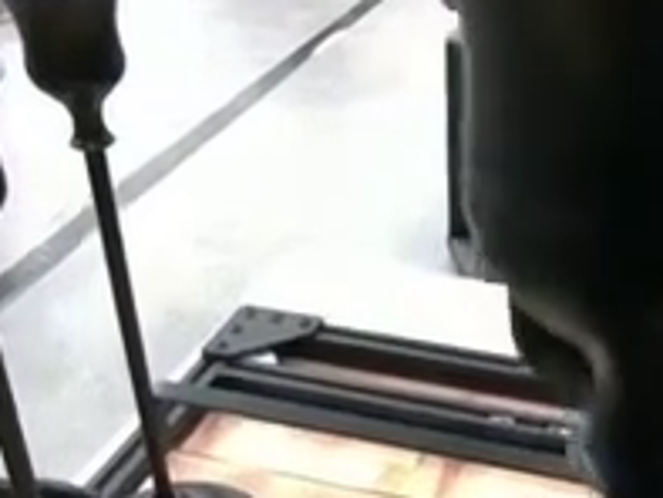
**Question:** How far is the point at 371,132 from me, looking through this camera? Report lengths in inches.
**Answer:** About 120.3 inches

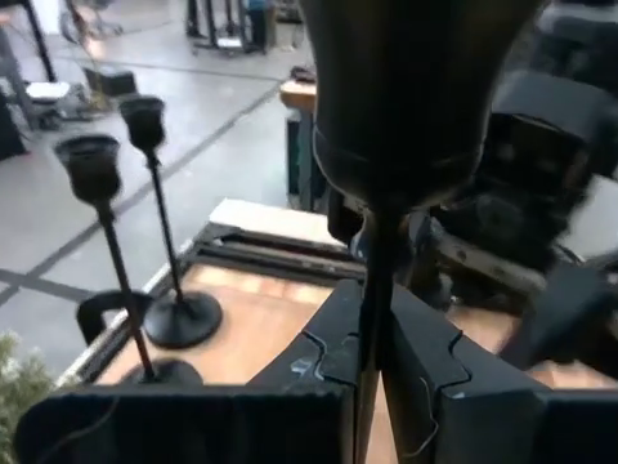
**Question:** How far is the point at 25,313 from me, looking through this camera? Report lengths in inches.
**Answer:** About 69.2 inches

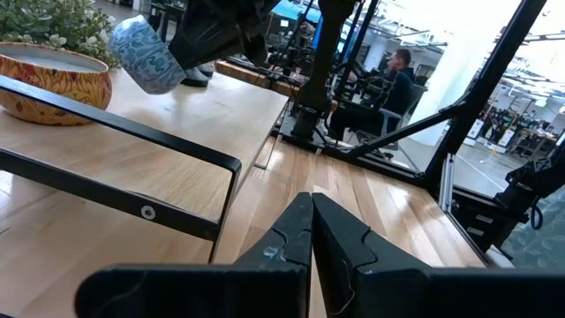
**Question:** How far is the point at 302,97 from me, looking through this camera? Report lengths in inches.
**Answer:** About 28.1 inches

